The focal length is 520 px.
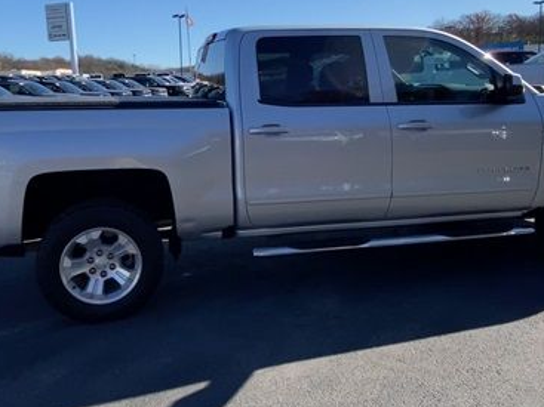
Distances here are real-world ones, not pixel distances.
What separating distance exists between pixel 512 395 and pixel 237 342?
1669 mm

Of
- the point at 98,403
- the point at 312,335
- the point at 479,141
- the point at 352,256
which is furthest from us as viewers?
the point at 352,256

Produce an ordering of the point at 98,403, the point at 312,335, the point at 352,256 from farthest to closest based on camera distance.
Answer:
the point at 352,256 > the point at 312,335 > the point at 98,403

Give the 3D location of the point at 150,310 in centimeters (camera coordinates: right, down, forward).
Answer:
(-93, 82, 408)

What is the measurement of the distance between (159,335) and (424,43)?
3100 mm

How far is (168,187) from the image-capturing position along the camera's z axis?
13.0 ft

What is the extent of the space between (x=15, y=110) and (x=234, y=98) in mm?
1535

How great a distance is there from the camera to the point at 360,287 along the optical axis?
4374mm

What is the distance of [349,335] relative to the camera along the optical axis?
3596 mm

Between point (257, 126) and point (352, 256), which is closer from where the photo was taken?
point (257, 126)

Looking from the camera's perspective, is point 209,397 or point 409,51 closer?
point 209,397

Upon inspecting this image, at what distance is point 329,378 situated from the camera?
10.1ft

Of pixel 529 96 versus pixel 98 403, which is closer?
pixel 98 403

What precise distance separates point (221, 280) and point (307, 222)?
1017 mm

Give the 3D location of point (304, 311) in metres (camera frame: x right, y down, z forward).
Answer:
(0.25, 0.81, 3.96)

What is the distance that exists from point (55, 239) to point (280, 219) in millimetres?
1642

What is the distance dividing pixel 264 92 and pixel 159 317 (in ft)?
6.15

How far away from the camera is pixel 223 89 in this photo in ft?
13.6

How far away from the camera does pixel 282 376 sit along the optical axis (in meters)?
3.12

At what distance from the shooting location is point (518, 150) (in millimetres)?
4346

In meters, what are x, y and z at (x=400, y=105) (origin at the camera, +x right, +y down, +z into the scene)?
(1.03, -0.78, 4.12)

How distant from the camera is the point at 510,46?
41.8m

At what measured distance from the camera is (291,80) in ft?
13.3
